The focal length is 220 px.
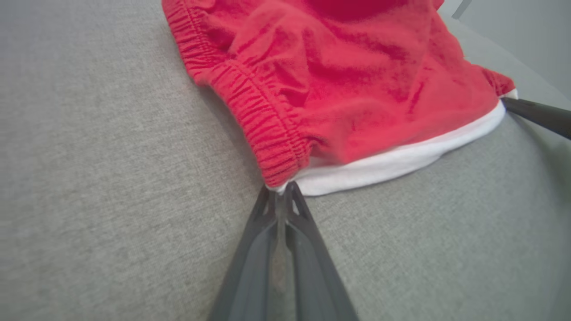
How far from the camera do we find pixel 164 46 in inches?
5.79

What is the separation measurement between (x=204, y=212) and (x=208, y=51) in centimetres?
9.8

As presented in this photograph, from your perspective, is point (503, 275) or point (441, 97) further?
point (441, 97)

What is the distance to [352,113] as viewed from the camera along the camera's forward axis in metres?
0.118

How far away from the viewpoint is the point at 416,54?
147 millimetres

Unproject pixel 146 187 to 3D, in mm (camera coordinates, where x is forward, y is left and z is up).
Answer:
(93, 60, -7)

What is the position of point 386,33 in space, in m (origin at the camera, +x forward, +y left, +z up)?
(0.139, -0.066, 0.090)

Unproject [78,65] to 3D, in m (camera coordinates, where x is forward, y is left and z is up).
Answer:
(0.121, 0.121, 0.062)

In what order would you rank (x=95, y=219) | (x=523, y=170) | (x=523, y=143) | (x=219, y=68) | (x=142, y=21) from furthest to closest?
(x=523, y=143) → (x=523, y=170) → (x=142, y=21) → (x=219, y=68) → (x=95, y=219)

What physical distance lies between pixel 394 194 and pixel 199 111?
4.82 inches

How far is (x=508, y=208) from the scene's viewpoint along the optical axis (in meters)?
0.152

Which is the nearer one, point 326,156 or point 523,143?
point 326,156

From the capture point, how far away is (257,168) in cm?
11.2

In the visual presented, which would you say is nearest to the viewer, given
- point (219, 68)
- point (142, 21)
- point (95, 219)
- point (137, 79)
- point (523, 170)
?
point (95, 219)

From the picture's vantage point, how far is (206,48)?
0.130 m

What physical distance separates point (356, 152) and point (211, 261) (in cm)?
8.9

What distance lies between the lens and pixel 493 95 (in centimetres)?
20.4

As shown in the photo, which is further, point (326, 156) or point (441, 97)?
point (441, 97)

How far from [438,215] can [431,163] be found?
0.134ft

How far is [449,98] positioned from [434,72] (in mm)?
25

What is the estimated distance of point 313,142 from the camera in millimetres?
98

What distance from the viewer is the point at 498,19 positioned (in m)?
0.764

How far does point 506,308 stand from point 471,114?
139mm
